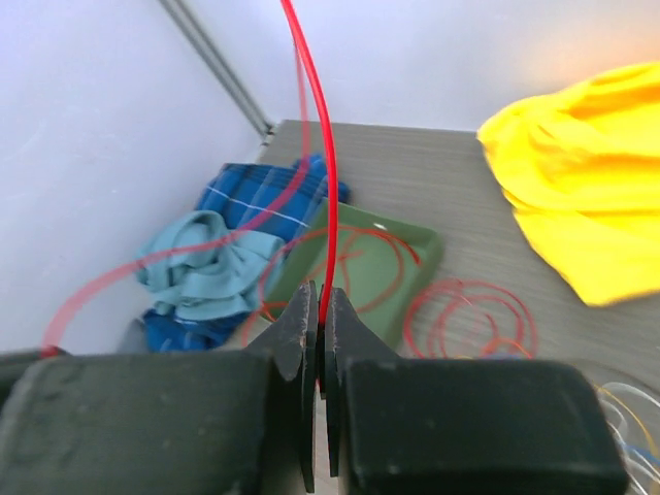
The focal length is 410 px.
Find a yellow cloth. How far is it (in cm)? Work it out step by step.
Pixel: (573, 154)
Edges: (565, 90), (632, 296)
Apparent span = sqrt((632 - 565)^2 + (296 - 90)^2) = 217 px
Real span ≈ 22.2 cm
Depth = focal length * real span / apparent span = 410 * 22.2 / 217 = 41.9 cm
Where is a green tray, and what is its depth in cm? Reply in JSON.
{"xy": [372, 270], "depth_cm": 58.0}
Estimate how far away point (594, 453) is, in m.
0.029
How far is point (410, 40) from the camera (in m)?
0.535
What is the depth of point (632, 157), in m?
0.395
